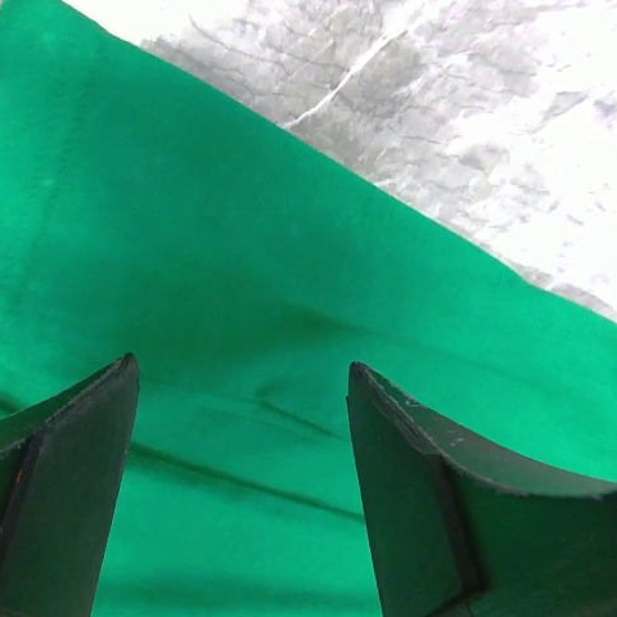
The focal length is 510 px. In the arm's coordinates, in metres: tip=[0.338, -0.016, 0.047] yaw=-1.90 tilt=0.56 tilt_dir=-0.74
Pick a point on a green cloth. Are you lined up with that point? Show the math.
Green cloth: pixel (116, 211)
Spot straight below the gripper: (222, 325)
Offset right in the picture: about -0.033 m
Offset up in the picture: about 0.041 m
Picture right, in the arm's axes = (cos(yaw), sin(yaw)) = (cos(-1.90), sin(-1.90)) = (-0.323, -0.946)
Picture up, in the arm's axes = (-sin(yaw), cos(yaw)) = (0.946, -0.323)
Move = offset right * picture right + offset up * picture up = -0.033 * (-0.323, -0.946) + 0.041 * (0.946, -0.323) = (0.049, 0.018) m
Goal = tip + move = (0.338, -0.016) + (0.049, 0.018) = (0.387, 0.002) m
Distance to move = sqrt(0.049^2 + 0.018^2) = 0.052 m
Lined up (within 0.02 m)? 0.052 >= 0.02, so no
